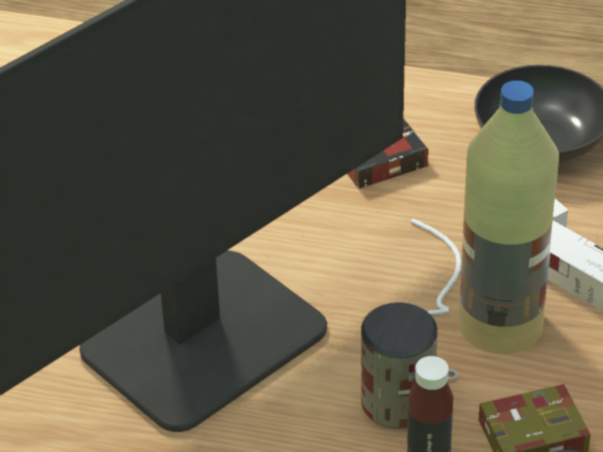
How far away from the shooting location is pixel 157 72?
1.730 metres

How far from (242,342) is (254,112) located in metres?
0.262

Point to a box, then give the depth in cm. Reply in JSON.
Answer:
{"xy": [534, 422], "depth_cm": 187.7}

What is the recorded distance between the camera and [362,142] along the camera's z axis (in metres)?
2.015

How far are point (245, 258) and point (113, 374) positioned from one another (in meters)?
0.211

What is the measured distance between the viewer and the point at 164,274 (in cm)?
188.9

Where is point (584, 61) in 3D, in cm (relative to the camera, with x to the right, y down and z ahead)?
(49.8, -28.9, 340.1)

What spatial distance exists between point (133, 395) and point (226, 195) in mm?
225

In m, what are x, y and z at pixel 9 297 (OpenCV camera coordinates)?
(-0.263, 0.064, 1.743)

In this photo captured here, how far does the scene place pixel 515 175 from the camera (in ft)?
5.972

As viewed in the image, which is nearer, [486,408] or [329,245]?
[486,408]

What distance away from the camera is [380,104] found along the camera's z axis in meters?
2.003

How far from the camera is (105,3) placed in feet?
11.666

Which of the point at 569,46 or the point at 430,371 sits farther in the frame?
the point at 569,46

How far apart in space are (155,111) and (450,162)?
539mm

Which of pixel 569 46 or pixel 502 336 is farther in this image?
pixel 569 46

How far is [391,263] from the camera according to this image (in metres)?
2.082

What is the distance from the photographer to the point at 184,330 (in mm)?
1978

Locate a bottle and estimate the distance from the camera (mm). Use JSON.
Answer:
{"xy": [430, 408], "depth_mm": 1797}
